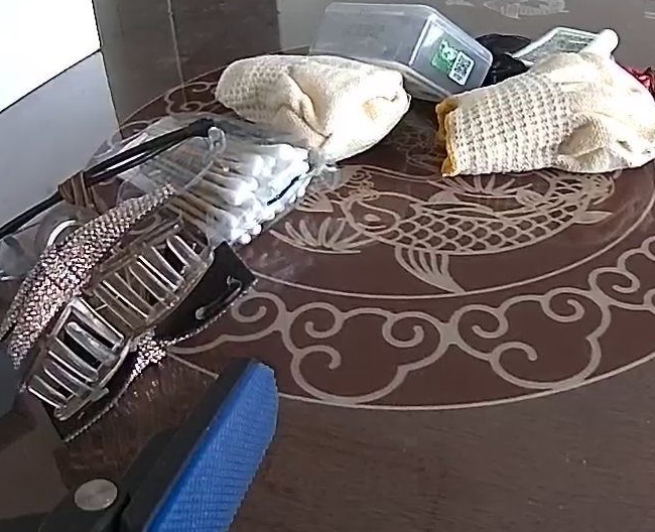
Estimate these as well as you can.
closest between the point at [435, 242] and the point at [399, 501] - the point at [399, 501]
the point at [624, 48] camera distance - 16 inches
the point at [531, 377] depth estimate - 8 inches
camera proximity the point at [527, 227] vs the point at [133, 347] - the point at [133, 347]
lens-to-point at [66, 401] distance - 8 inches
